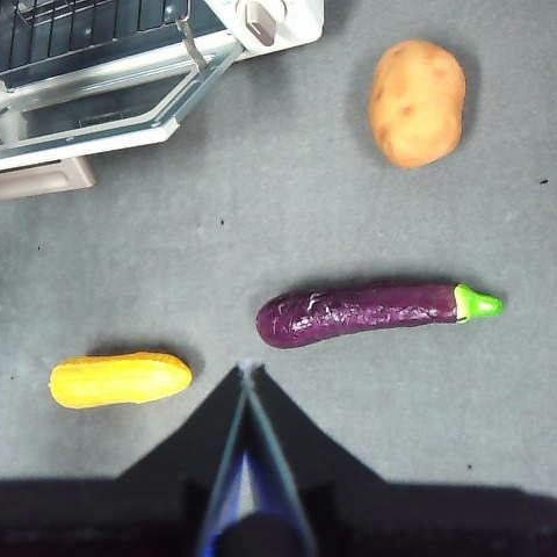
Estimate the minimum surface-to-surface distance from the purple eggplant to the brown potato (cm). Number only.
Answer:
8.2
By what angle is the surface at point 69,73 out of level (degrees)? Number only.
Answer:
77
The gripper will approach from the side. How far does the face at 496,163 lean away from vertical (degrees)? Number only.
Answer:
90
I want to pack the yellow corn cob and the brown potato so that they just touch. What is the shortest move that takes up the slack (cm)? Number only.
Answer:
22.8
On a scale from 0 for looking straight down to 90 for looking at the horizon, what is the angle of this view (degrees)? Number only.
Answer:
23
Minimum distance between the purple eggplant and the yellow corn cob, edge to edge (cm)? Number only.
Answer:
7.8
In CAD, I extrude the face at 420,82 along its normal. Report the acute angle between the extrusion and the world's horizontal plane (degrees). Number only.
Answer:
84
